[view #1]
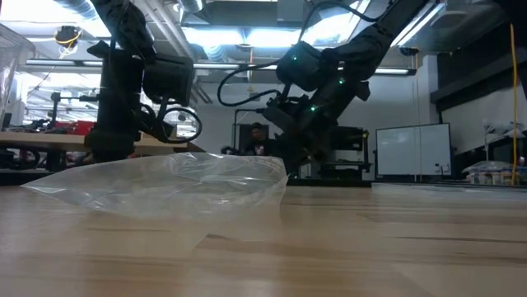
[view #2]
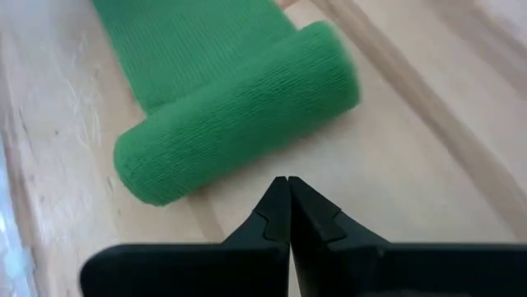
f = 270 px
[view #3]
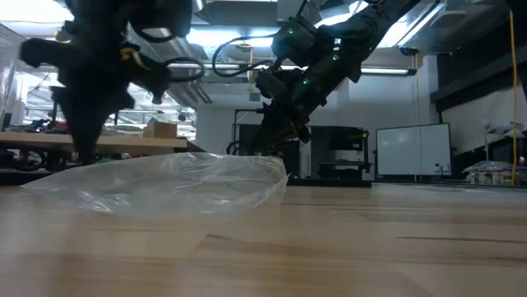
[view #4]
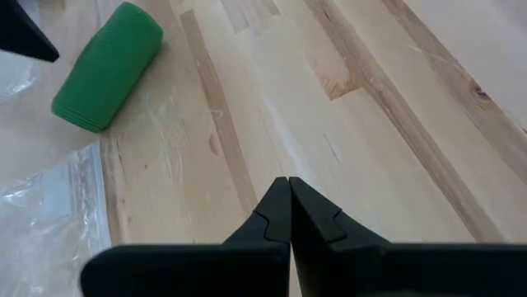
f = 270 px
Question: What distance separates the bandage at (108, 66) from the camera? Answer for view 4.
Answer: Somewhere near 224 mm.

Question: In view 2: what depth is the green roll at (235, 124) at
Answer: Depth: 111 mm.

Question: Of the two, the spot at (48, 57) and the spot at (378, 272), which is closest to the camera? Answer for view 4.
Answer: It looks like the spot at (378, 272) is nearer.

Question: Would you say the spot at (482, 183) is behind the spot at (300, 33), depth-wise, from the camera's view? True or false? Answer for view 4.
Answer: False

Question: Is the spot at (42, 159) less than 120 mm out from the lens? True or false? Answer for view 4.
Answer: False

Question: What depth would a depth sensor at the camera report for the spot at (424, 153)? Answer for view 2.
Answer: 120 mm or so.

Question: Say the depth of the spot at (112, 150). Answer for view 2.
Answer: About 159 mm from the camera.

